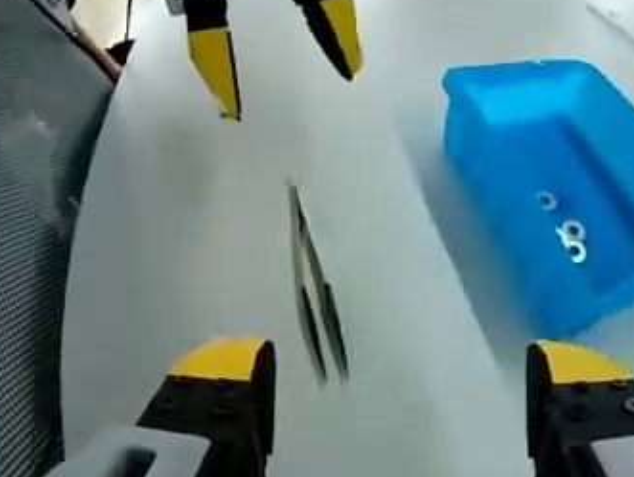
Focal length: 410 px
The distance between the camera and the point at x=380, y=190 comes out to 24.0 centimetres.
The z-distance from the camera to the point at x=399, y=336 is 18.9 centimetres.
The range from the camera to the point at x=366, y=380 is 17.9 centimetres.
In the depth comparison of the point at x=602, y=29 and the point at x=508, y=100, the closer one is the point at x=508, y=100.
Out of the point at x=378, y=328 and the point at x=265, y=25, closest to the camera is the point at x=378, y=328.
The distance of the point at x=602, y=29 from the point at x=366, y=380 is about 46.6 centimetres.
